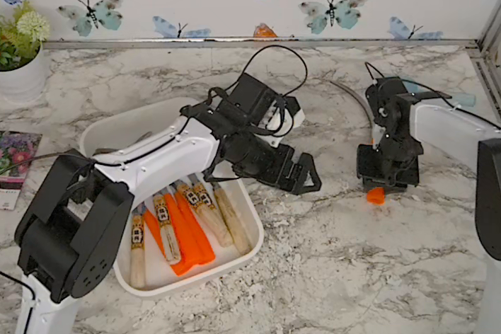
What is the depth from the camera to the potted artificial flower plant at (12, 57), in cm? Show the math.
Real size ≈ 18.0 cm
Opposite edges: (3, 15), (22, 99)
Size in pixels = √((22 - 3)² + (99 - 15)²) = 86 px
Focal length ≈ 530 px
Depth = focal length · real size / size in pixels = 530 · 18.0 / 86 = 110.9 cm
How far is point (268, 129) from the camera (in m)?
0.830
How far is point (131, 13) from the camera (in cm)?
123.2
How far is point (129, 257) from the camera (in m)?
0.897
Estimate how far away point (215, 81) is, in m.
1.169
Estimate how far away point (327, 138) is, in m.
1.070
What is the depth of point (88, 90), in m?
1.155
